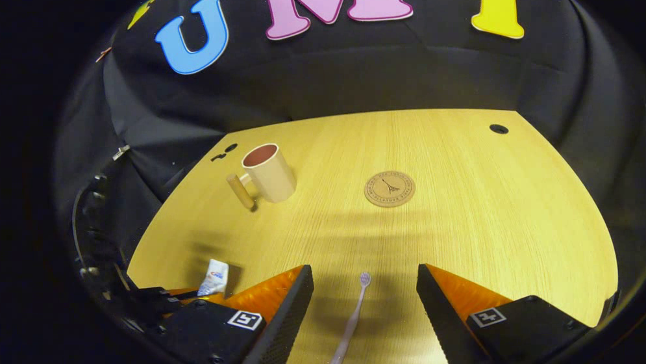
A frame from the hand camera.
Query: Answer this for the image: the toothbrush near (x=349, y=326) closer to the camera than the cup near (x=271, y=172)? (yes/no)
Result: Yes.
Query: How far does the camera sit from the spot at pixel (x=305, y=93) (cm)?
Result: 58.8 centimeters.
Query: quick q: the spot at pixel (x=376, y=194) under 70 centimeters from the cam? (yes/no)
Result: Yes.
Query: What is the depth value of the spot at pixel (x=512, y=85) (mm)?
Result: 349 millimeters.
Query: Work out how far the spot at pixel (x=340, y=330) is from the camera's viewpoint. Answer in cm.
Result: 19.7 centimeters.
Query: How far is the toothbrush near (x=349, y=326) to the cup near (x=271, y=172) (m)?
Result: 0.304 meters.
